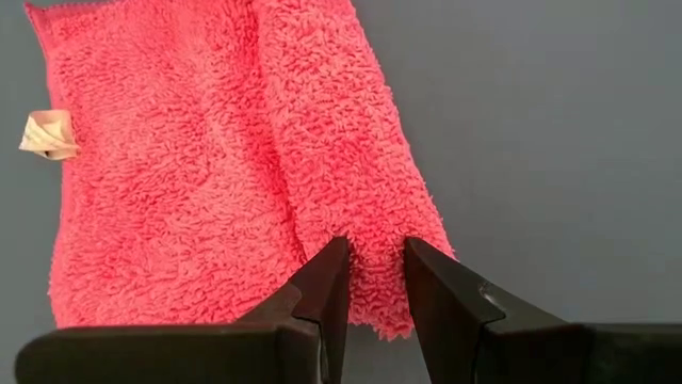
In the camera view, which side of the pale tag near column 47, row 134, right or left, faces toward the gripper?
Answer:
Right
Pushing the pale tag near column 47, row 134 leftward: does that bring it nearer the image centre?
Answer:
No
Pushing the towel near column 236, row 160 from its right side in the image, would it travel toward the edge or the middle of the photo?
Answer:
The edge
